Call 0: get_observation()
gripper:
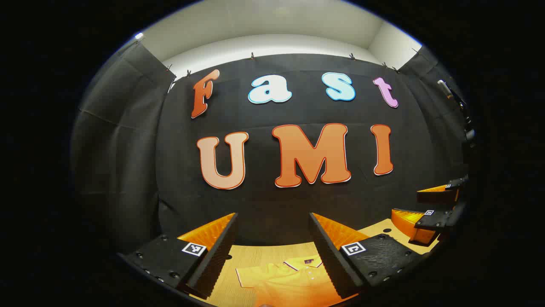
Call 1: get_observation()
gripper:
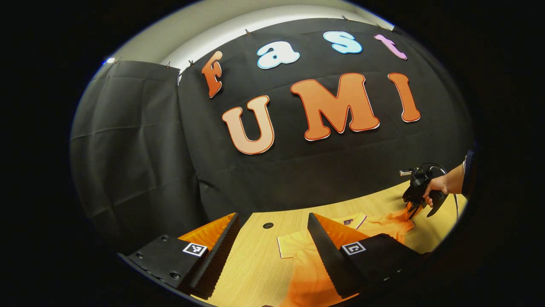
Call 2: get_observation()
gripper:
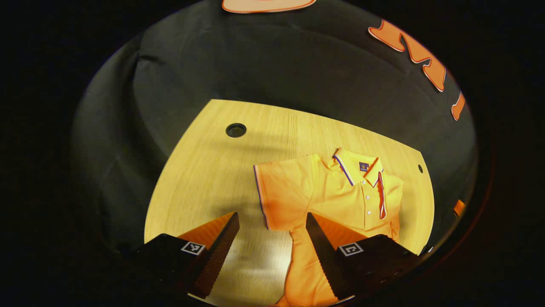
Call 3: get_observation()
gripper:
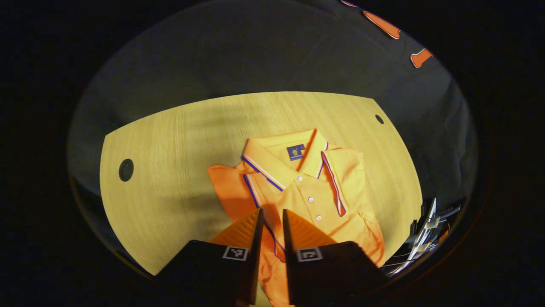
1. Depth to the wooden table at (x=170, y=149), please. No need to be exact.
8 in.
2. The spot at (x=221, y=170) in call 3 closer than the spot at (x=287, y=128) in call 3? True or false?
True.
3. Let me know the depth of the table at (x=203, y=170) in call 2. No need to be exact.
10 in.
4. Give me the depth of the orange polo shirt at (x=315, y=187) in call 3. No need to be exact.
9 in.
